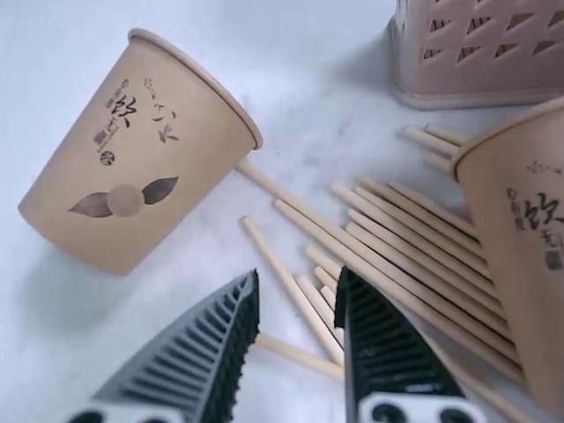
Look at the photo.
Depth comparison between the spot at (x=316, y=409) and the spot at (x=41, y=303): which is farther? The spot at (x=41, y=303)
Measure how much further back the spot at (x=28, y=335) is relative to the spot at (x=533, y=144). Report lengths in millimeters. 60 millimetres
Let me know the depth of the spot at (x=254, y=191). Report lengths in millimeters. 179 millimetres
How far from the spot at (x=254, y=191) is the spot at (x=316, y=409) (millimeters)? 90 millimetres
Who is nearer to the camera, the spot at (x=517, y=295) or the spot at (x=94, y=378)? The spot at (x=517, y=295)
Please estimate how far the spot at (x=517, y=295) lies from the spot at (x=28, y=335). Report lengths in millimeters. 183 millimetres
